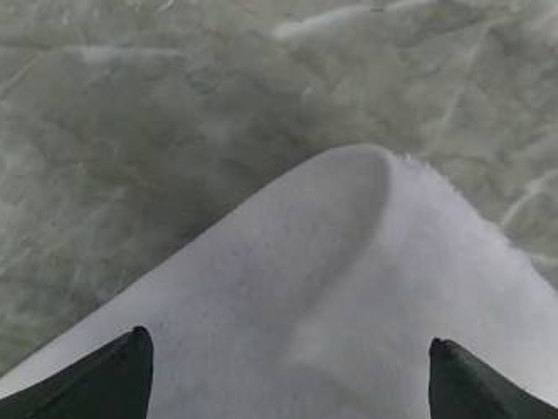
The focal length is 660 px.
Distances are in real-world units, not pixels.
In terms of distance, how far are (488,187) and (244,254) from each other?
71 millimetres

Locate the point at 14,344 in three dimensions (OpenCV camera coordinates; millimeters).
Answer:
(-64, 33, 161)

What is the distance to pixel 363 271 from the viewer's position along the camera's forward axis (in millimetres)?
169

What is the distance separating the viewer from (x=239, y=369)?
0.560 ft

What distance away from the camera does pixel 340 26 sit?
0.162m

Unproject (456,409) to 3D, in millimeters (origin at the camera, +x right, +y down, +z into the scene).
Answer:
(33, 37, 118)

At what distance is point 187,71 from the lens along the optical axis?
15.6cm

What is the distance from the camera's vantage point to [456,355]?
0.126 m

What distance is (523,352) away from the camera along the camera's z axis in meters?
0.183

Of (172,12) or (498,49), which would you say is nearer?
(172,12)

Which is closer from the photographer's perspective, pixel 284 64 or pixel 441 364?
pixel 441 364

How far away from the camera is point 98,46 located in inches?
5.92

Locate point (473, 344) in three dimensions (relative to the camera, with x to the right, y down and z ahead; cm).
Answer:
(5.5, 3.8, 17.9)

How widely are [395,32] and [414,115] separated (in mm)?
21

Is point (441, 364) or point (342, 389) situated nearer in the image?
point (441, 364)

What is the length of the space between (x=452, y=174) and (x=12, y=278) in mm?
115

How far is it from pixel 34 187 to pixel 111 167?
18 millimetres

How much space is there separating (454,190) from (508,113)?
0.083 feet

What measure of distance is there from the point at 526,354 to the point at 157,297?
106mm

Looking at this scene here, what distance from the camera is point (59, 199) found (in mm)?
156

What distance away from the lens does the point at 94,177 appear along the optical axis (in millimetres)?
157
